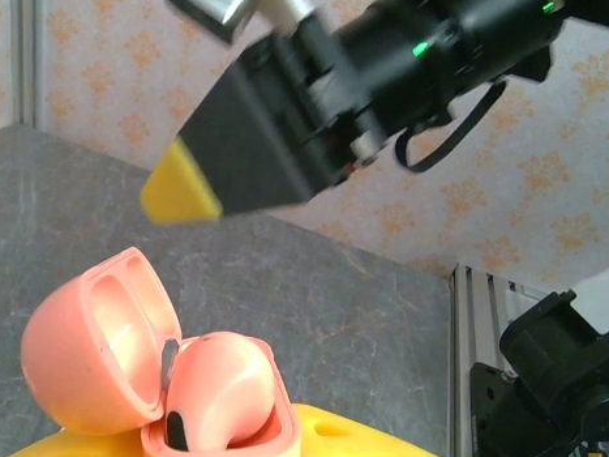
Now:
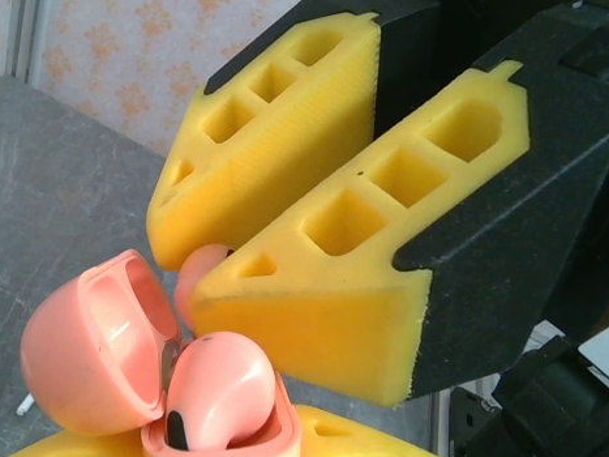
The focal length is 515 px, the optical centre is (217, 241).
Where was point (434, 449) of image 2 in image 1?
[457, 427]
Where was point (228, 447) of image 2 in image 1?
moved
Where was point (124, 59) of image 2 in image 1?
[121, 92]
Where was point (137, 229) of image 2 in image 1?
[152, 252]
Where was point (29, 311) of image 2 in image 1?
hidden
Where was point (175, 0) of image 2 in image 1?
[160, 30]
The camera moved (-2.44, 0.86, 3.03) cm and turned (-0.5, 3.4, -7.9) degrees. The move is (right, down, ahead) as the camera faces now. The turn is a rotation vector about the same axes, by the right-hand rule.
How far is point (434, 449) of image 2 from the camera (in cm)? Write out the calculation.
Same point in image 1: (457, 427)
Lens distortion: small
With the camera's turn undone = (457, 427) rotated by (0.5, -3.4, 7.9) degrees = (394, 446)
Shift in x = 394 - 434 = -40 px
Pixels from centre = 394 - 217 = 177 px
Depth = (focal length * move right - pixels from centre * move ahead) / shift = (515 * (-2.44) - 177 * 3.03) / (-40) = (-1256.6 - 536.31) / (-40) = -1792.91 / (-40) = 44.8 cm
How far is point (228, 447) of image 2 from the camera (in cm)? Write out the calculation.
Same point in image 1: it moved, so can't triangulate
Depth by eye: about 6.8 cm
